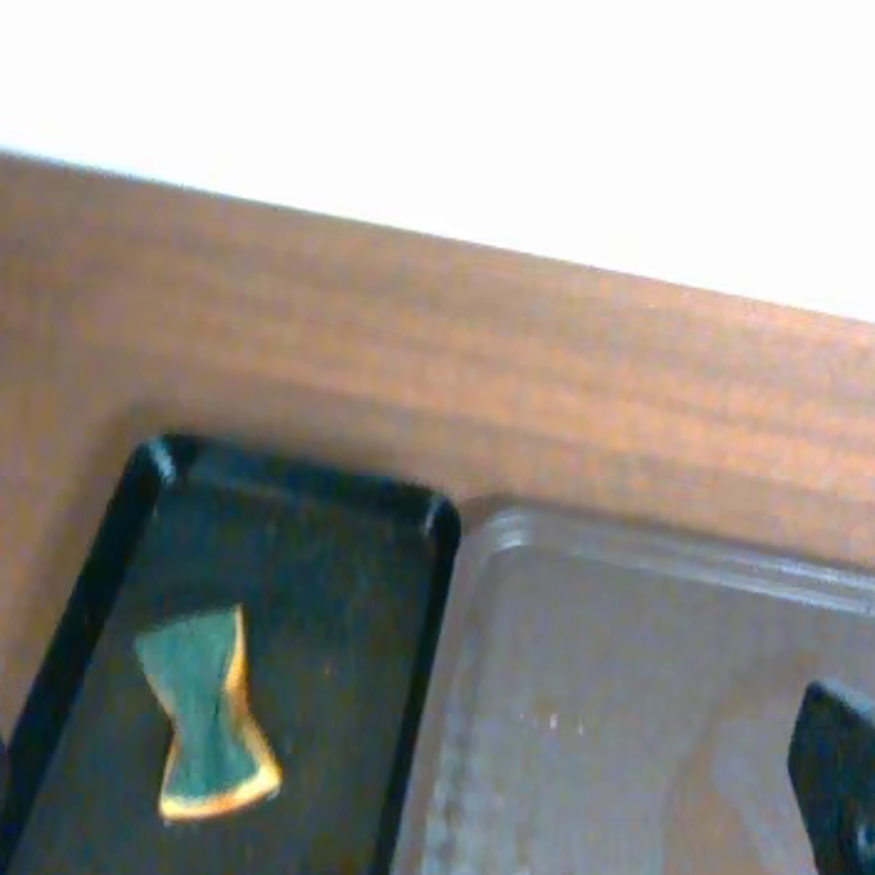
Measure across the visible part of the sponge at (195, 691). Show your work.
Physical span ≈ 9.3 cm
Opposite edges: (179, 621), (224, 812)
Apparent span = √((224 - 179)² + (812 - 621)²) = 196 px
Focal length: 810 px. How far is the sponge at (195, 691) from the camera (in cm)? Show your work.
Depth = focal length × physical span / apparent span = 810 × 9.3 / 196 = 38.4 cm
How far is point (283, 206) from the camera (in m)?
0.592
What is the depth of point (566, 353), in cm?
54.0
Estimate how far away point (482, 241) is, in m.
0.583
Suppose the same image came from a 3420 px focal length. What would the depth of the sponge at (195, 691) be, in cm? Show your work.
Depth = focal length × physical span / apparent span = 3420 × 9.3 / 196 = 162.3 cm
